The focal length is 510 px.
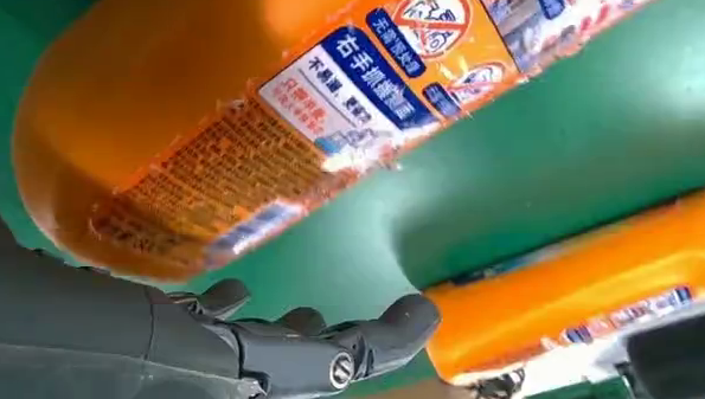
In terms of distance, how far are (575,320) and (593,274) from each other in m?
0.03

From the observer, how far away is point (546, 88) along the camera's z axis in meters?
0.23

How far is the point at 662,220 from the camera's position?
0.34m

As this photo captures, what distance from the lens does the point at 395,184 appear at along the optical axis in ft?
0.89

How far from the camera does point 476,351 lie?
0.37 metres

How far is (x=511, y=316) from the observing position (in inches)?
14.31

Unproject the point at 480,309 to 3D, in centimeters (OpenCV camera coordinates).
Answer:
(9.0, 7.8, 37.3)

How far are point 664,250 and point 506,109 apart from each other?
0.17 m

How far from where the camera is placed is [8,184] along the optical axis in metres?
0.20

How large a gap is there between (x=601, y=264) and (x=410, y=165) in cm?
16.9

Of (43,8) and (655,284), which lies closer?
(43,8)

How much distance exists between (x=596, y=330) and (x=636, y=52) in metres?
0.21

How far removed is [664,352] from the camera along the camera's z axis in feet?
2.38

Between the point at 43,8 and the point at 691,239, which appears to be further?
the point at 691,239

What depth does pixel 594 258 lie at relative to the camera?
0.35m

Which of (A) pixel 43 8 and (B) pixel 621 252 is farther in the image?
(B) pixel 621 252

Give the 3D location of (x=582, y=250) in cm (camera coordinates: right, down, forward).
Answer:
(15.4, 3.4, 35.8)

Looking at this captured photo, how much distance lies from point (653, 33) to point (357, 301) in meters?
0.27

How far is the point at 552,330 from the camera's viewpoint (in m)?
0.36

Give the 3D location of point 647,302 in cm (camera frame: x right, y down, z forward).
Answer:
(18.9, 6.6, 34.4)

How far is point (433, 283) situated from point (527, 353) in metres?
0.08
